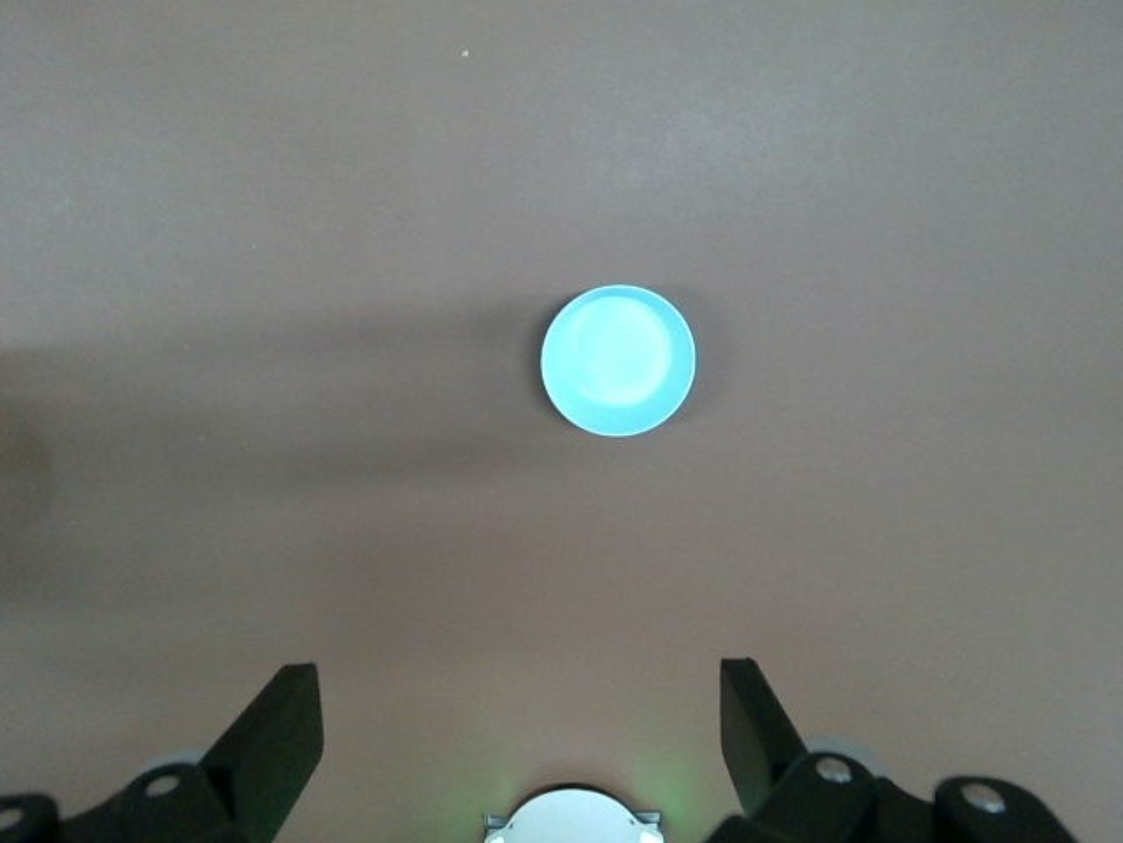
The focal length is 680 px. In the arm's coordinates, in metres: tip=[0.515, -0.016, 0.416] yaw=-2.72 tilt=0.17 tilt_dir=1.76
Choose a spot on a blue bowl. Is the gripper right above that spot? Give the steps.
Blue bowl: at (618, 346)
Spot straight below the gripper: (567, 357)
Offset right in the image ~ 0.042 m
Offset up in the image ~ 0.008 m
Image right, in the arm's axes = (cos(yaw), sin(yaw)) = (cos(-2.72), sin(-2.72)) = (-0.912, -0.409)
Image up, in the arm's axes = (-sin(yaw), cos(yaw)) = (0.409, -0.912)
Move = offset right * image right + offset up * image up = 0.042 * (-0.912, -0.409) + 0.008 * (0.409, -0.912) = (-0.035, -0.024) m
Goal = tip + move = (0.515, -0.016) + (-0.035, -0.024) = (0.480, -0.040) m
Length of the move = sqrt((-0.035)**2 + (-0.024)**2) = 0.042 m
Lined up (within 0.02 m)? 0.042 >= 0.02, so no
